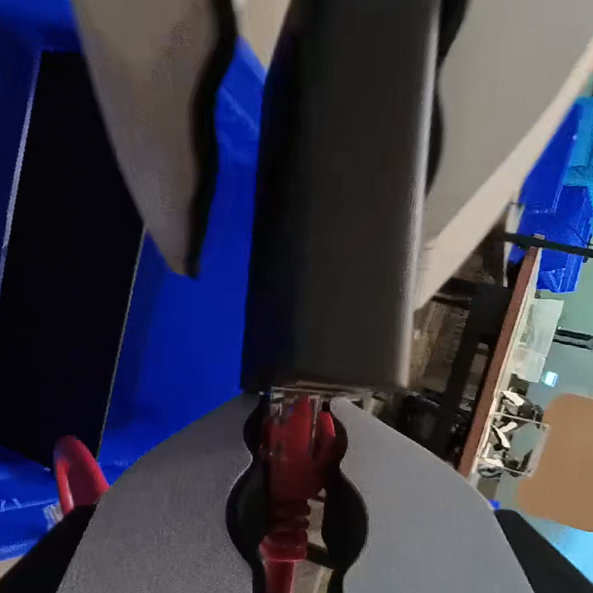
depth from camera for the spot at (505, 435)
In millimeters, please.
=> Approximately 1966 millimetres.
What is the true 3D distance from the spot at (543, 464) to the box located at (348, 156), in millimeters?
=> Approximately 1722 millimetres.
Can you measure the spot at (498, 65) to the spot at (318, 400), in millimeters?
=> Approximately 60 millimetres.
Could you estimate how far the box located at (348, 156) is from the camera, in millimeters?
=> Approximately 83 millimetres.
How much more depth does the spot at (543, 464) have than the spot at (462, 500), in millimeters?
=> Approximately 1502 millimetres.
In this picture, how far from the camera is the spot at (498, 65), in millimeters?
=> Approximately 104 millimetres.
